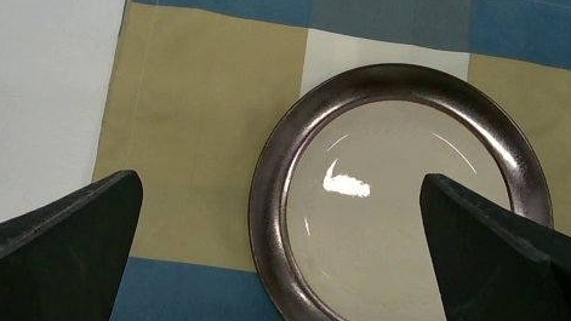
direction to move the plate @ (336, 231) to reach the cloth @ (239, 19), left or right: left
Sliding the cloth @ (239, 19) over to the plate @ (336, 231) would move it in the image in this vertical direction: down.
